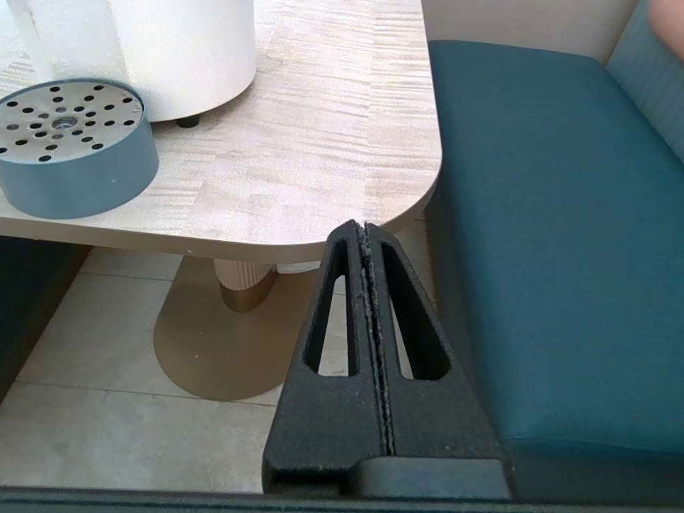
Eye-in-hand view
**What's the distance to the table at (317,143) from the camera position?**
approx. 41 centimetres

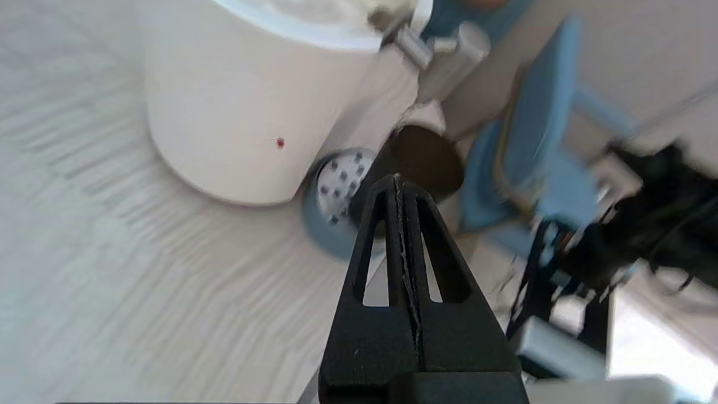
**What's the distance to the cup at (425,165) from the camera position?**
approx. 37 centimetres

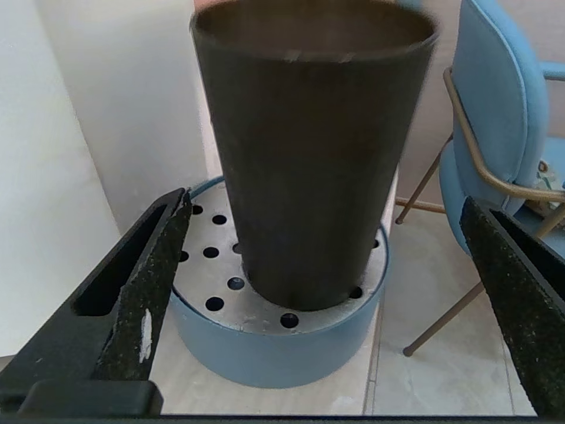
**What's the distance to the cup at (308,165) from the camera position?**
approx. 13 centimetres

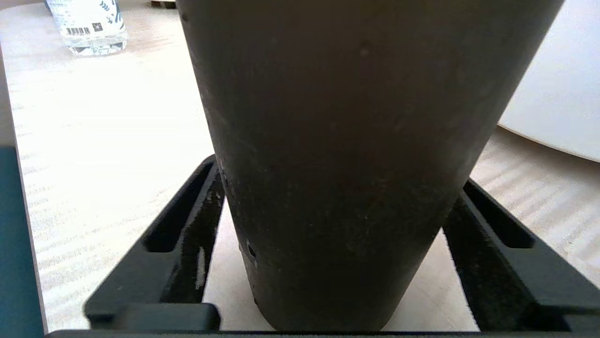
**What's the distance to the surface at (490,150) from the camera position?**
approx. 22 centimetres

